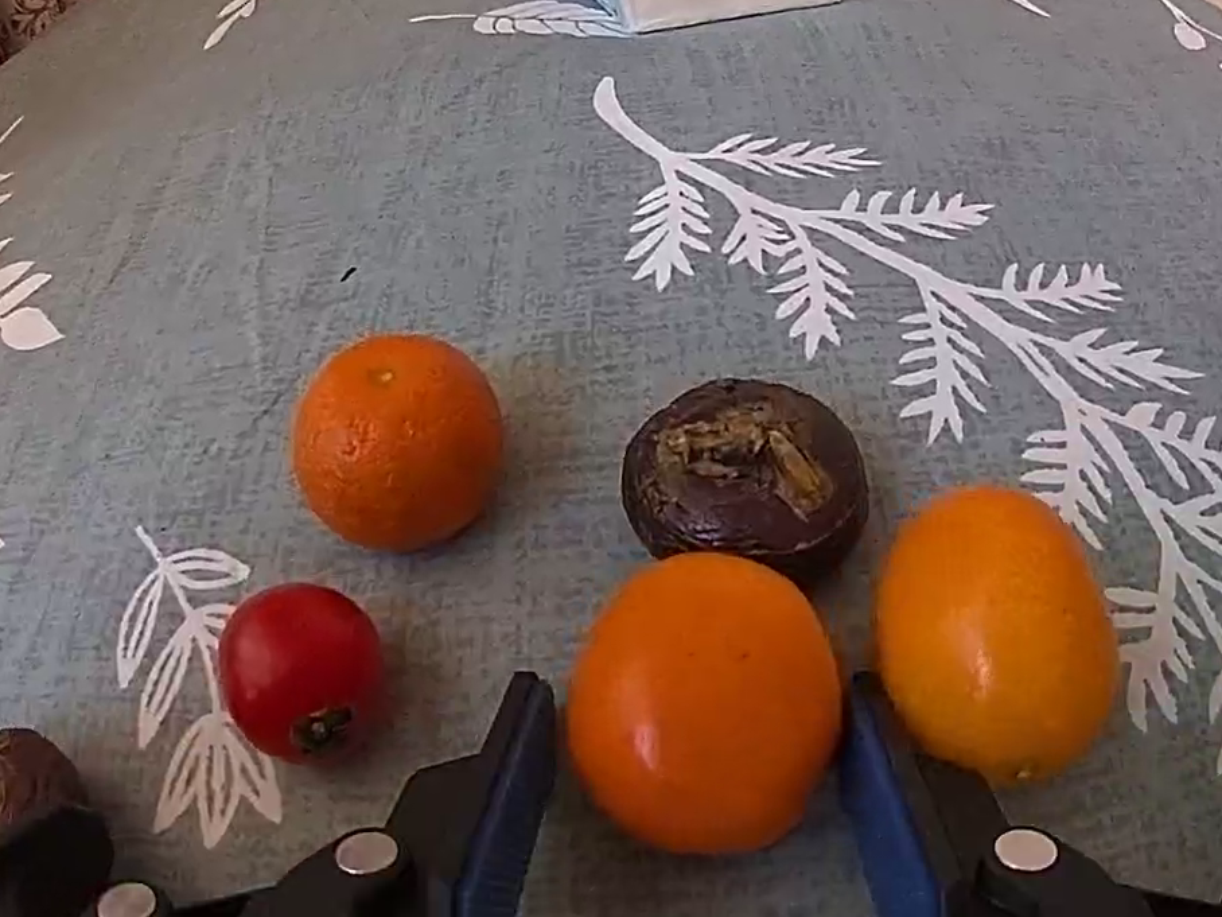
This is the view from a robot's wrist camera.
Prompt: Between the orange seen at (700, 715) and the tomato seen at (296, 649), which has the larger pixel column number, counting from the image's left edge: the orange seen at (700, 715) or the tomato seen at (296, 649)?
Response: the orange

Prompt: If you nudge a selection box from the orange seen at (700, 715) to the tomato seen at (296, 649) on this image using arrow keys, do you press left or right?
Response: left

